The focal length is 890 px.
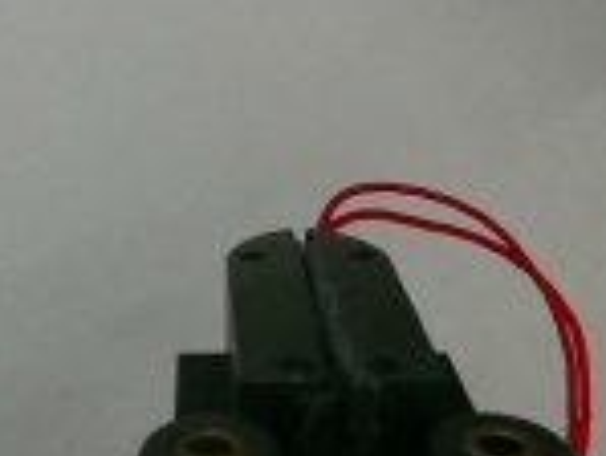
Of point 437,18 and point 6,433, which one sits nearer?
point 6,433

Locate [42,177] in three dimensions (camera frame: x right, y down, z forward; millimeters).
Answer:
(-59, -11, 195)

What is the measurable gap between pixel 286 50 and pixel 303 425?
16.0 centimetres

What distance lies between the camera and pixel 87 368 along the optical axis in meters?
0.168

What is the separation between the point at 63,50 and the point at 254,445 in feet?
0.561

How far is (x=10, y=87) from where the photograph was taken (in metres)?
0.211

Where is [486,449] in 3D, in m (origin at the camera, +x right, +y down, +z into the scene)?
(0.015, 0.018, 0.074)

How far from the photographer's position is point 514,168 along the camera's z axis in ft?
0.680

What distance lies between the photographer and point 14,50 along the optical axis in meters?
0.219

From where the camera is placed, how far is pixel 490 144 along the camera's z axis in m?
0.211

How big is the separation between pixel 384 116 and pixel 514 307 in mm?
58

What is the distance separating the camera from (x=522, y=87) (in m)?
0.223

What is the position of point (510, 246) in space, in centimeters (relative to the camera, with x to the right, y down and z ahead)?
(4.4, 0.4, 19.2)

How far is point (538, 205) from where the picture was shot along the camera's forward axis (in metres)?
0.201

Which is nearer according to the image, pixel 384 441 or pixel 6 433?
pixel 384 441

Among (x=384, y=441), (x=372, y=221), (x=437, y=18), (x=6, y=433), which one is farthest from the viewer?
(x=437, y=18)

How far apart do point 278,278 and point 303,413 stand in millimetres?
22

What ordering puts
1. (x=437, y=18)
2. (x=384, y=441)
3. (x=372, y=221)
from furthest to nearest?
(x=437, y=18) → (x=372, y=221) → (x=384, y=441)

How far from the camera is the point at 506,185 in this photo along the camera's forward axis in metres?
0.204

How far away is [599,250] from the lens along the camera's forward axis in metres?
0.195

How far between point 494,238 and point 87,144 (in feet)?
0.308

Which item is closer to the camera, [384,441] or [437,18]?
[384,441]

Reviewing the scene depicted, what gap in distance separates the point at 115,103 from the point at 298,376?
145mm
